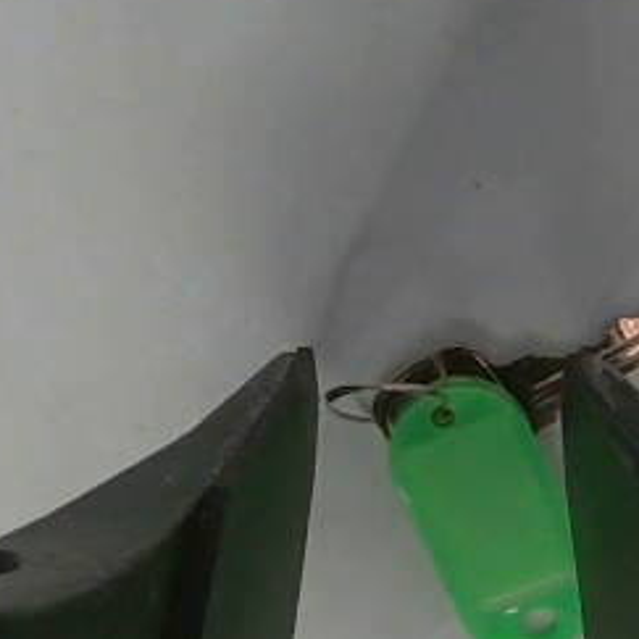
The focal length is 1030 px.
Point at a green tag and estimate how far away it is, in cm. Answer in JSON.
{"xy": [466, 458], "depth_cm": 15.4}
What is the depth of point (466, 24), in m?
0.148
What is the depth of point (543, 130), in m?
0.151
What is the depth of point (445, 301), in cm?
15.5
